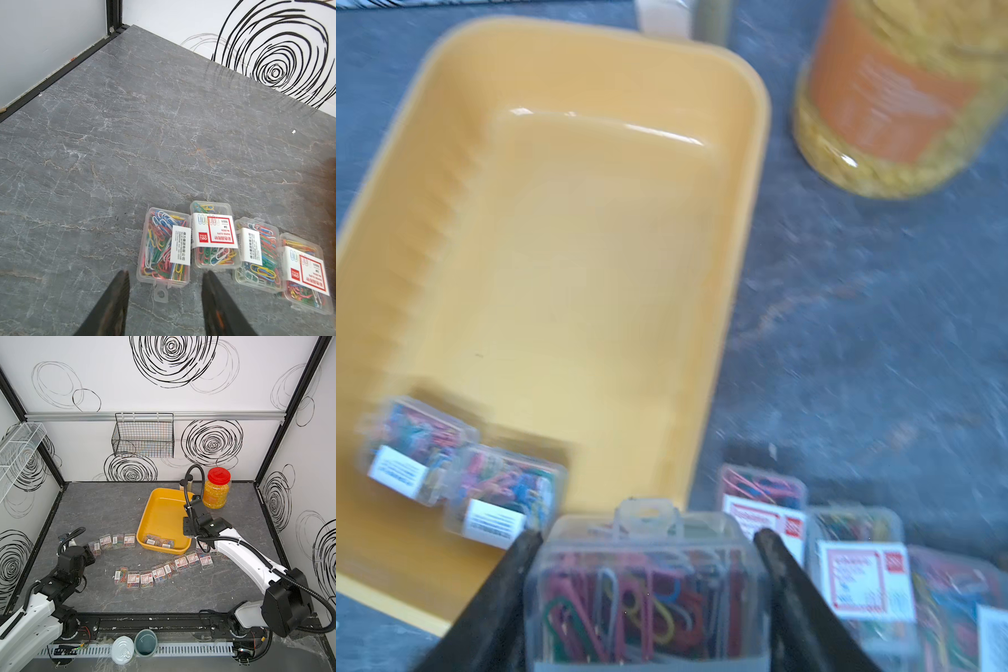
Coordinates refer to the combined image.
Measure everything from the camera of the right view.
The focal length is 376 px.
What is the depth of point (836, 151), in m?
0.27
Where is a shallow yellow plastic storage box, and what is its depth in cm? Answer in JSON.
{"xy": [563, 261], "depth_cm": 29.9}
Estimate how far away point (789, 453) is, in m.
0.26
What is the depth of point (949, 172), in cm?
26.5
